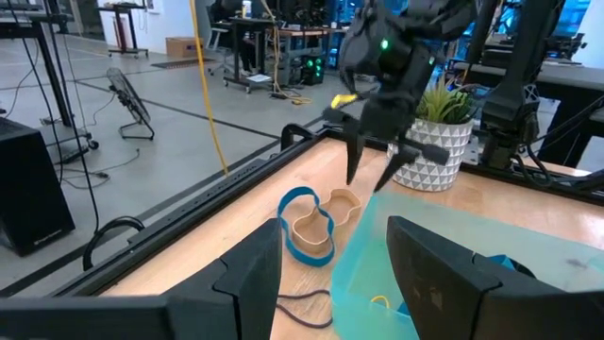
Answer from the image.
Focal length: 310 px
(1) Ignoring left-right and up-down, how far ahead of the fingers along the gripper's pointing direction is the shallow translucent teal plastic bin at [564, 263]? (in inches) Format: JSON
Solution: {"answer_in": 7.1}
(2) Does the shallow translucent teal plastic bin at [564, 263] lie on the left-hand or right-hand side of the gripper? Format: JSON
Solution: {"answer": "right"}
